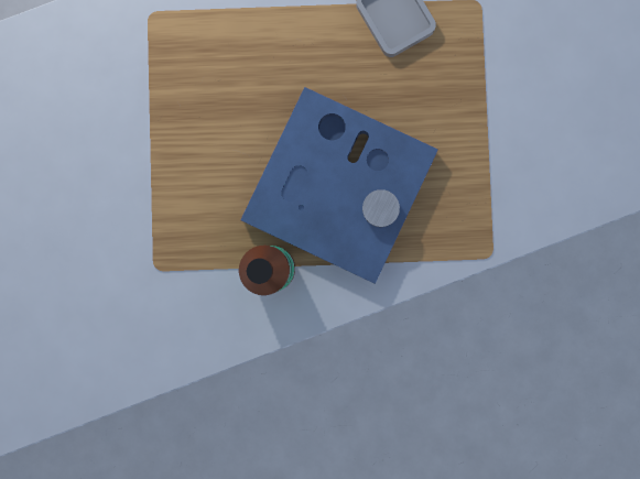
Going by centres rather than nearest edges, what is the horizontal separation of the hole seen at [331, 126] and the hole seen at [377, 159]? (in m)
~0.075 metres
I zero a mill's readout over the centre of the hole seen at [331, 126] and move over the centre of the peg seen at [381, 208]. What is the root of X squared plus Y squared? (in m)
~0.127 metres
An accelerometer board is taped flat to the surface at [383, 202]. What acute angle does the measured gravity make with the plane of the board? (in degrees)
~90 degrees
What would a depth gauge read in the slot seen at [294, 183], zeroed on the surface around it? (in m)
~0.003 metres
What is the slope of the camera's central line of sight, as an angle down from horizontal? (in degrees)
~87 degrees
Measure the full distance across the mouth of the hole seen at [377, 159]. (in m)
~0.030 metres
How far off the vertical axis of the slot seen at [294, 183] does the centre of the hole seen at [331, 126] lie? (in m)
~0.090 metres
